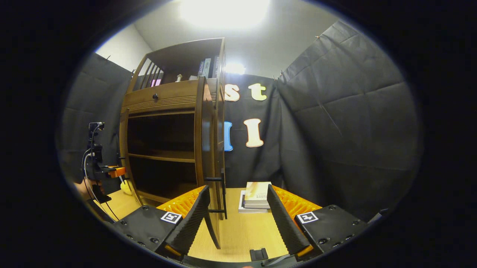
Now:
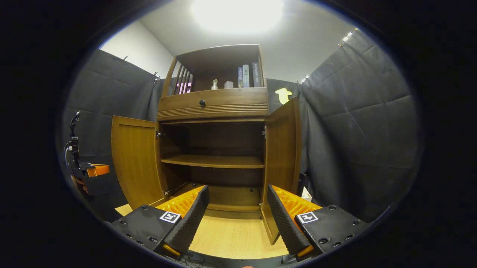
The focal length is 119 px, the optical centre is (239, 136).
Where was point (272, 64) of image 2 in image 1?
[250, 60]
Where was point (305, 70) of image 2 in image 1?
[281, 66]
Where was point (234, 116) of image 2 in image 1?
[180, 108]
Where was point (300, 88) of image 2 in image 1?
[275, 83]
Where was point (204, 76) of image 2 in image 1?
[173, 72]
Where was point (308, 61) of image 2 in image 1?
[286, 57]
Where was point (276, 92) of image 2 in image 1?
[249, 87]
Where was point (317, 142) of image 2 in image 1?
[290, 138]
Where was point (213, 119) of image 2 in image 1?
[163, 112]
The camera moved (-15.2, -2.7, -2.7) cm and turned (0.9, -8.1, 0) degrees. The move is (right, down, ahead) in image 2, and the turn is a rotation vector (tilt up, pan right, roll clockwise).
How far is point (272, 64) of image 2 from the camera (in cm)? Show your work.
Match in image 1: (250, 60)
Lens distortion: too large to triangulate
Depth by eye ≈ 138.4 cm
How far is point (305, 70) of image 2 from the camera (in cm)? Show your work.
Match in image 1: (281, 66)
Lens distortion: too large to triangulate
Depth by eye ≈ 129.0 cm
